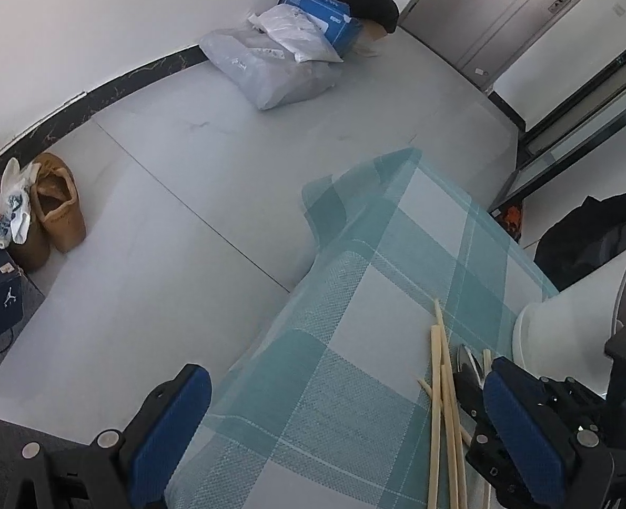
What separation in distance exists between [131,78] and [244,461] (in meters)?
0.93

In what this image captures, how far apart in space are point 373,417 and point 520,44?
2.44m

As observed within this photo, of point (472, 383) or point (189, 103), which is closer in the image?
point (472, 383)

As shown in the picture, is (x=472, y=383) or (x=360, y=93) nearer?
(x=472, y=383)

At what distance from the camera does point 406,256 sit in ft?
0.80

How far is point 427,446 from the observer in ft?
0.57

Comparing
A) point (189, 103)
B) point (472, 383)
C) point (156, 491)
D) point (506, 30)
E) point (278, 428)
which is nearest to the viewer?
point (156, 491)

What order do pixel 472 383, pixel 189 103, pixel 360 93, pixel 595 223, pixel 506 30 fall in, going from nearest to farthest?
1. pixel 472 383
2. pixel 595 223
3. pixel 189 103
4. pixel 360 93
5. pixel 506 30

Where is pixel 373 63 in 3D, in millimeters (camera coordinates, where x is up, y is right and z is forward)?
(915, 265, 1341)

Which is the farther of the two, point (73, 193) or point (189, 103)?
point (189, 103)

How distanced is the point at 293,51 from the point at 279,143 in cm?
33.1

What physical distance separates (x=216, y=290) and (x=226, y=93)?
60.4cm

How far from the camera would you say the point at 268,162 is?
793mm

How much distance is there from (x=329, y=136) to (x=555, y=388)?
0.90m

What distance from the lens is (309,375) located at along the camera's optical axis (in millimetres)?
170

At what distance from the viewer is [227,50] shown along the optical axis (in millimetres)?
802

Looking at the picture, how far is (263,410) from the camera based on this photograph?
15.1 cm

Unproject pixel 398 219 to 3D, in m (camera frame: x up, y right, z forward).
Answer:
(0.029, 0.069, 0.258)

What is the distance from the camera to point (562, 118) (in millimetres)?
1416

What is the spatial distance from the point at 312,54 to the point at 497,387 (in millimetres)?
1053

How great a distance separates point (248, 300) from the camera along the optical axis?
61.6 centimetres

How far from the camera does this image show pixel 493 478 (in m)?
0.12

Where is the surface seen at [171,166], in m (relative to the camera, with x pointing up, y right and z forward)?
(0.205, -0.327, 0.679)
